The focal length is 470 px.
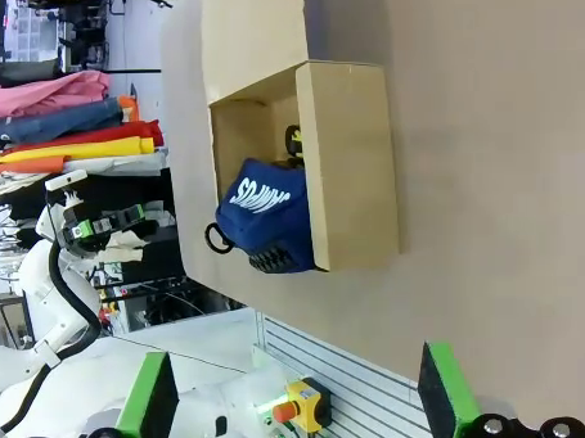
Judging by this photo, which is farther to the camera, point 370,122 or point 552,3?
point 370,122

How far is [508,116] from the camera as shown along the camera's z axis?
311mm

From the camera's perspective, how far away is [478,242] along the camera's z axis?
35.1cm

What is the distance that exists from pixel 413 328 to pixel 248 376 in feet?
2.07

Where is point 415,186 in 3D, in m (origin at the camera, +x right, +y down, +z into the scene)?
(0.110, -0.029, 0.405)

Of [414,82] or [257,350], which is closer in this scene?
[414,82]

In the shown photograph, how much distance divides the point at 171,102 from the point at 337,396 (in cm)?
69.7

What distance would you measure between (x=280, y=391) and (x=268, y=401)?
0.04 meters

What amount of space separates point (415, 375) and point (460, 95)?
10.49 inches

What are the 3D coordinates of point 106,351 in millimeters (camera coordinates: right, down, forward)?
(-786, 557, 1805)

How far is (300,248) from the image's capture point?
0.40 metres

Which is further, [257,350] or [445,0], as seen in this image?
[257,350]

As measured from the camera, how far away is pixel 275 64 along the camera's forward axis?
1.381 feet

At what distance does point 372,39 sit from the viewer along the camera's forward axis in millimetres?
423

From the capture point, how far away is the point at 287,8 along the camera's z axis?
394 mm

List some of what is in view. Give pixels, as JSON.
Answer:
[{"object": "knife", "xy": [292, 138]}]

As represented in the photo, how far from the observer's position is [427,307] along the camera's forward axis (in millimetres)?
410

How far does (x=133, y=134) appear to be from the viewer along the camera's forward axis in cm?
199.4
